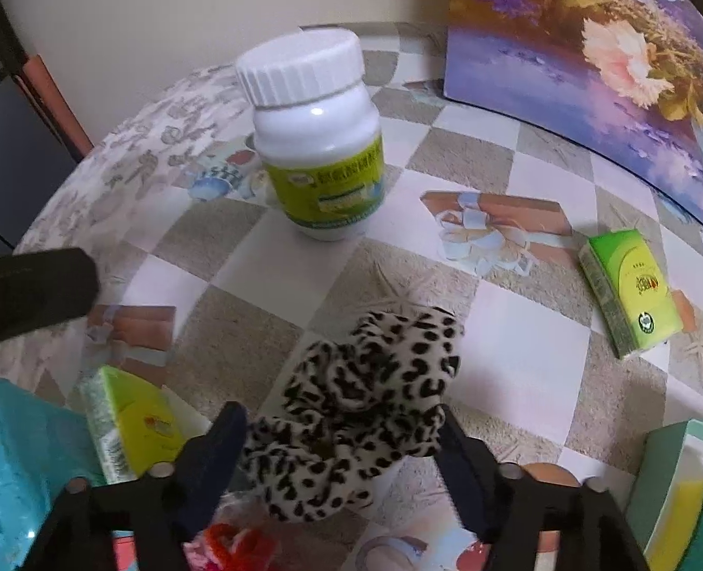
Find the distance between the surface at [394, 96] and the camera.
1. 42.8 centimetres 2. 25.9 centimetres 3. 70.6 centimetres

2

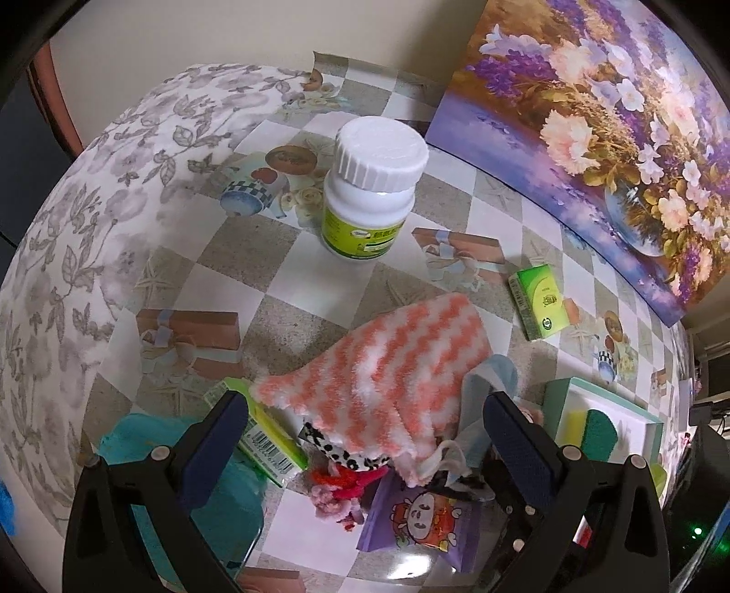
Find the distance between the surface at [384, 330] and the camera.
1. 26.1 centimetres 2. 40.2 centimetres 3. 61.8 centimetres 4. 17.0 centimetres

4

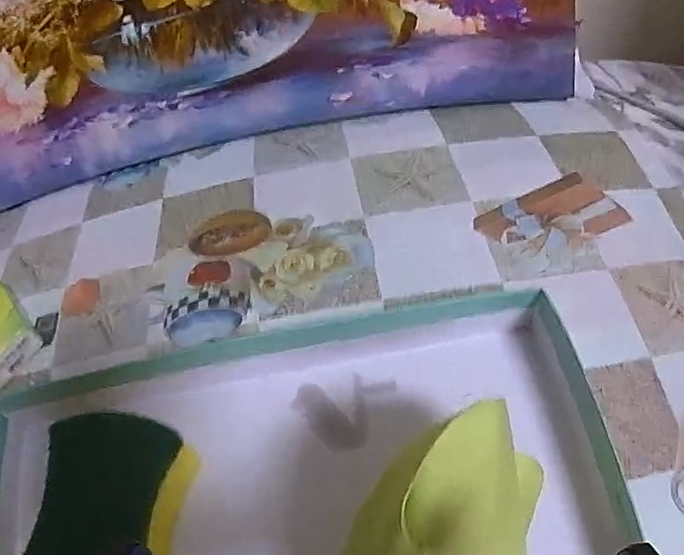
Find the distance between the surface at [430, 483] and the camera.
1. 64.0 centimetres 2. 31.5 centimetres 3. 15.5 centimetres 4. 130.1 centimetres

3

